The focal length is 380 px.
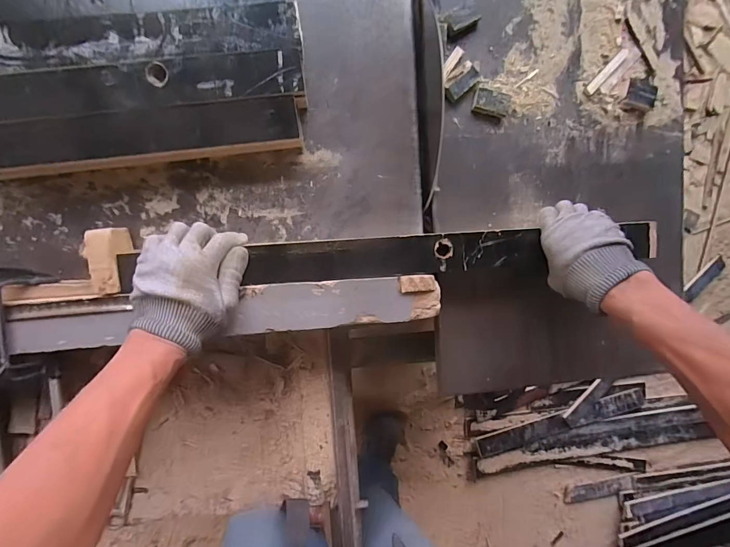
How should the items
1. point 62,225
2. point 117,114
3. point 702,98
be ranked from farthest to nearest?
point 702,98
point 62,225
point 117,114

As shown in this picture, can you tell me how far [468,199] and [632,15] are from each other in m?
0.346

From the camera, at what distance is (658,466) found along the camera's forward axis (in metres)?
1.517

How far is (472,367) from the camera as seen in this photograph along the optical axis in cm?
55.4

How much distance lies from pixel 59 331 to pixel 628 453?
1859 millimetres

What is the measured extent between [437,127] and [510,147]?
0.109 metres

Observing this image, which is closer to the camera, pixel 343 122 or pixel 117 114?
pixel 117 114

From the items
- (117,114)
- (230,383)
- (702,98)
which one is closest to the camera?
(117,114)

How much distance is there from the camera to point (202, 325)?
15.95 inches

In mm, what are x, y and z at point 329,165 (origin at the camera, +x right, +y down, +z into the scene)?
(-46, -141, 498)

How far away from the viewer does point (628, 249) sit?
1.439 feet

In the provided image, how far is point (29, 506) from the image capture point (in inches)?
9.34

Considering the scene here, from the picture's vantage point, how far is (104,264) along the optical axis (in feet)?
1.407

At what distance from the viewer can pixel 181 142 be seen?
1.413ft

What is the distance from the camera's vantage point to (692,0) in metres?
1.310

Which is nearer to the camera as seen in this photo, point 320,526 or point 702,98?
point 320,526

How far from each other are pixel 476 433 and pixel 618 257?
44.37 inches

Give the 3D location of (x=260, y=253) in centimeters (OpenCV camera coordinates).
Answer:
(-12.3, -2.4, 45.0)

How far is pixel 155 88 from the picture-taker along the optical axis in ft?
1.382

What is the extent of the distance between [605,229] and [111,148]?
1.873 feet

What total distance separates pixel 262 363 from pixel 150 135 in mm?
342

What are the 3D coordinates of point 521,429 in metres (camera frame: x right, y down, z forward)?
(0.570, 0.566, 1.389)
